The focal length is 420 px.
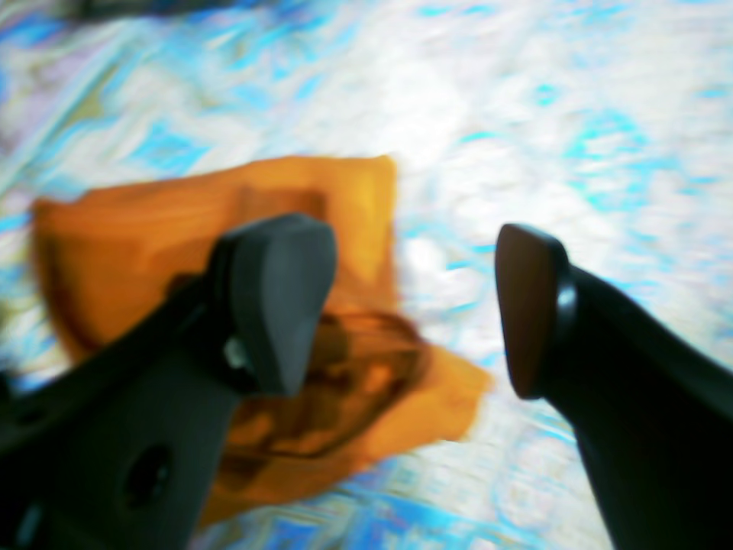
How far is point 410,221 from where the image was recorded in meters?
0.277

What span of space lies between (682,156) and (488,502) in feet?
1.163

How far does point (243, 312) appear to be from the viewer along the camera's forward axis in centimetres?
8.5

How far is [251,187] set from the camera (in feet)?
0.779

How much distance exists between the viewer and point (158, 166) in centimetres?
22.5

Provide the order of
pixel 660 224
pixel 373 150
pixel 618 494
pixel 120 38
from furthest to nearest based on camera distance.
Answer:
pixel 660 224 > pixel 373 150 > pixel 120 38 > pixel 618 494

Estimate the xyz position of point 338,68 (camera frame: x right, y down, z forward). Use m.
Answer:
(-0.016, -0.123, 0.251)

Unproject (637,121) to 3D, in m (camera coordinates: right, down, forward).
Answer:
(0.233, -0.132, 0.342)

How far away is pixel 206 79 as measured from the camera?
0.750 feet

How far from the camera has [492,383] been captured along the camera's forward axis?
312 millimetres

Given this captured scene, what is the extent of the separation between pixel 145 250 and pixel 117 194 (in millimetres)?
30

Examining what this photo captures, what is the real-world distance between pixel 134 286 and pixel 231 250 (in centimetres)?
16.2

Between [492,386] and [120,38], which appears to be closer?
[120,38]

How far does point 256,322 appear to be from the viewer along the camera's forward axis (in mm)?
86

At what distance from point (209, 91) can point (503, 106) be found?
19.4 cm

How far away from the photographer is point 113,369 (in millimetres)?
68

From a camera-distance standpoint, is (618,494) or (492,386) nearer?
(618,494)

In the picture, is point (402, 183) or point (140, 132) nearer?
point (140, 132)

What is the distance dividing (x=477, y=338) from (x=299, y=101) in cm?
19.9

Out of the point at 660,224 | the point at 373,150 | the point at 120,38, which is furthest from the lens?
the point at 660,224

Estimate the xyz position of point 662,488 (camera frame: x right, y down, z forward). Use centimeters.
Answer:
(4.4, 3.2, 5.8)

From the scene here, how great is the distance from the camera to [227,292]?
86 mm

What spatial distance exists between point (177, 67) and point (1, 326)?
0.153 metres
